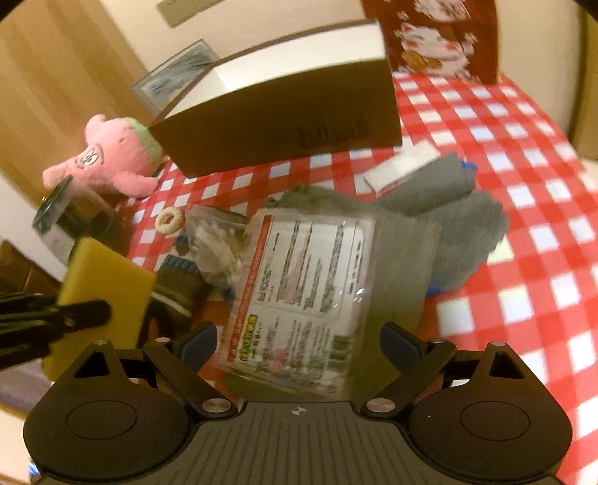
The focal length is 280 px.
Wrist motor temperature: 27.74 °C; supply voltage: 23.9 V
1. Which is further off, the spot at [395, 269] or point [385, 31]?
point [385, 31]
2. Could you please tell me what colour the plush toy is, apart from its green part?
The plush toy is mostly pink.
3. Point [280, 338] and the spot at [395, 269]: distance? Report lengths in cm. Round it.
10 centimetres
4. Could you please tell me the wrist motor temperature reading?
27.74 °C
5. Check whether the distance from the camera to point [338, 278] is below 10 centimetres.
no
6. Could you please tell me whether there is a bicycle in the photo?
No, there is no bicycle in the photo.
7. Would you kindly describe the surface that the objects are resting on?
The objects are on a table covered with a red and white checked cloth.
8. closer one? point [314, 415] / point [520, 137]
point [314, 415]
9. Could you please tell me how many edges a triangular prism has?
A triangular prism has nine edges.
